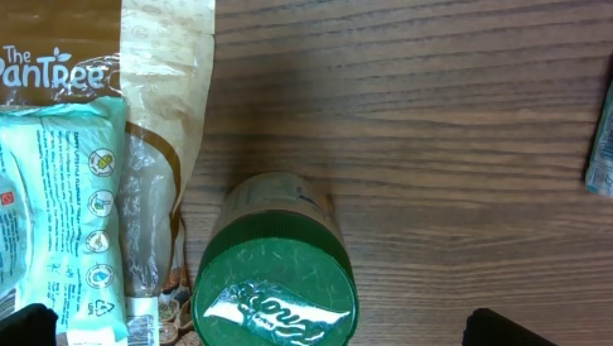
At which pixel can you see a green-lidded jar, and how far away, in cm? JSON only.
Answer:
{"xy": [275, 293], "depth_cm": 15.2}

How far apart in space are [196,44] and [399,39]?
10.2 cm

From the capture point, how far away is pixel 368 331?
0.862 feet

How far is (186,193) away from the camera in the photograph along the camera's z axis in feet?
0.752

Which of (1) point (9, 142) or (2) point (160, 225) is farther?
(2) point (160, 225)

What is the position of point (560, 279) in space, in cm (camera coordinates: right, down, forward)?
(15.2, 6.4, 25.8)

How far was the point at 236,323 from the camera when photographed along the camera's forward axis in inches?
6.06

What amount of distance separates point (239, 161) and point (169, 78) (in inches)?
2.25

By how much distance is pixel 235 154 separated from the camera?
0.735 feet

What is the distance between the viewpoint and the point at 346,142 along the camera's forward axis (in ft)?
0.741

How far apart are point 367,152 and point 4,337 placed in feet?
0.609

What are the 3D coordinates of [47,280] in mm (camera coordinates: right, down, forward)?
(-125, 52, 184)

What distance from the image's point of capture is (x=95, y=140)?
6.92 inches

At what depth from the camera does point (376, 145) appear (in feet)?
0.746

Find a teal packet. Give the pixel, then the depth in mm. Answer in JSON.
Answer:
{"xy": [39, 210], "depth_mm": 175}

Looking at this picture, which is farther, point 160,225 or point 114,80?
point 160,225

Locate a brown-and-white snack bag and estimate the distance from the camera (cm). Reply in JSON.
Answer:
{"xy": [168, 54], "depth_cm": 19.6}

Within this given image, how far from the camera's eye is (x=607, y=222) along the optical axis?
249 millimetres

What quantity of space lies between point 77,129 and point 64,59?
37mm

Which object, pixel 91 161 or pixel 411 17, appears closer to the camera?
pixel 91 161
